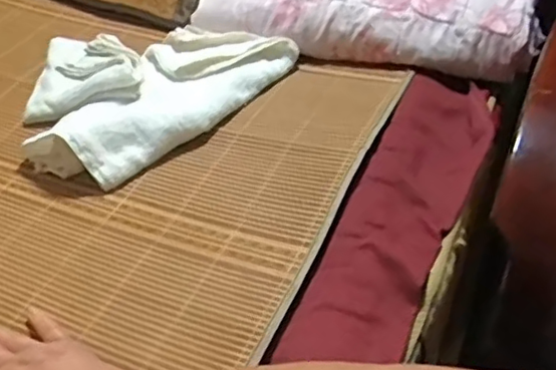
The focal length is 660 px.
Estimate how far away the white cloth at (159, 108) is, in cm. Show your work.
Edge pixels: (34, 86), (295, 65)
Real span ≈ 33.6 cm
Span in pixels = √((295 − 34)² + (86 − 65)²) = 262 px
Distance = focal length × real span ÷ span in pixels = 660 × 33.6 ÷ 262 = 84.6 cm
